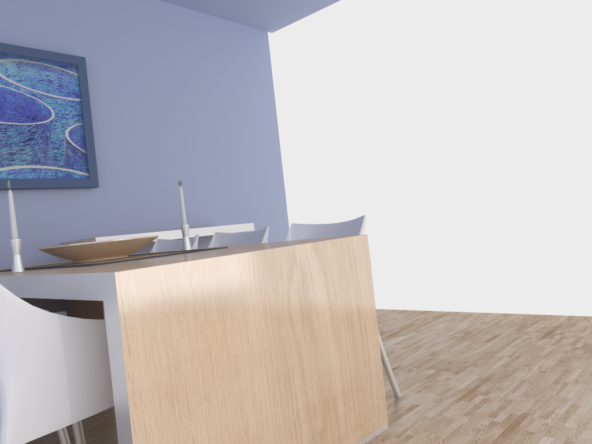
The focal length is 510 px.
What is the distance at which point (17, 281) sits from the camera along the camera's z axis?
1570 millimetres

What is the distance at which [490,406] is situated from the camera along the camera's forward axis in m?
1.98

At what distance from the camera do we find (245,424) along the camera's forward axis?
1396 millimetres

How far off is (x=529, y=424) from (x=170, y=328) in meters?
1.32

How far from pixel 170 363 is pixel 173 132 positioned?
10.3 ft

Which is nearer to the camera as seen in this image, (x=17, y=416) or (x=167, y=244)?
(x=17, y=416)

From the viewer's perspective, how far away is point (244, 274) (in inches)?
56.7

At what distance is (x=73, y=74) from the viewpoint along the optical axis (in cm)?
347

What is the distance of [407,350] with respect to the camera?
2.93m

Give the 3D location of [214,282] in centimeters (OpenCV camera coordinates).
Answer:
(-22, 16, 136)

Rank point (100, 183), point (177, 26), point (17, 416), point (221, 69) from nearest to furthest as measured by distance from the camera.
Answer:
point (17, 416)
point (100, 183)
point (177, 26)
point (221, 69)

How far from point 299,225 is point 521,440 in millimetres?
1274

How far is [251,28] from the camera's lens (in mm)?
4850

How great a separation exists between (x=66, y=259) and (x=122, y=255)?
55.5 inches

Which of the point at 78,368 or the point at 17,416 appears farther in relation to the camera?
the point at 78,368

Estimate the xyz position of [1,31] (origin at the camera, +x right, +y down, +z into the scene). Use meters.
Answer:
(-1.85, -1.20, 3.22)

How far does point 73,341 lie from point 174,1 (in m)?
3.62

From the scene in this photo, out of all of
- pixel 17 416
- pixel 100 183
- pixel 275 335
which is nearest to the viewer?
pixel 17 416

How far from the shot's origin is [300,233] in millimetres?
2452

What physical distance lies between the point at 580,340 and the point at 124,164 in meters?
3.15

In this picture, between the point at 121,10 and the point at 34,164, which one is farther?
the point at 121,10

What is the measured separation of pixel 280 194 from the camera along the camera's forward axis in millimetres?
4952

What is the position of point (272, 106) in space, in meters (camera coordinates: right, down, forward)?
(-0.23, -1.12, 4.97)
